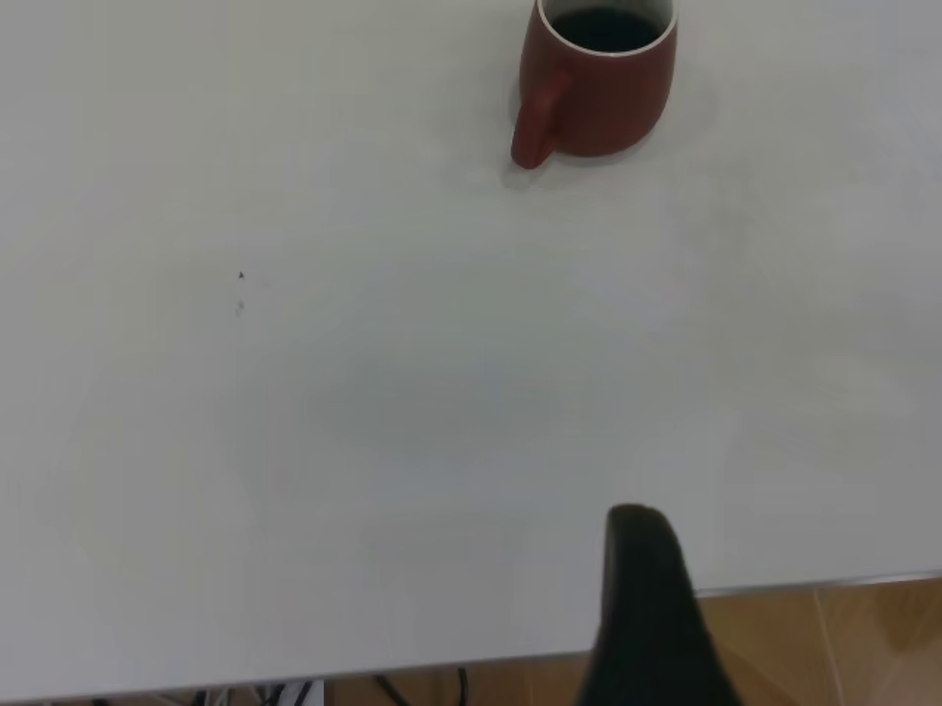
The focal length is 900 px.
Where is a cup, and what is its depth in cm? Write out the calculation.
Pixel: (595, 96)
Edges: (518, 84), (670, 84)
Size in the image = 670 − 518 = 152 px
Real size ≈ 9.2 cm
Depth = focal length × real size / size in the image = 900 × 9.2 / 152 = 54.5 cm
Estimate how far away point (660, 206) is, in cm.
56.9
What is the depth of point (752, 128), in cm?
59.4
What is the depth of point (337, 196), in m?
0.576
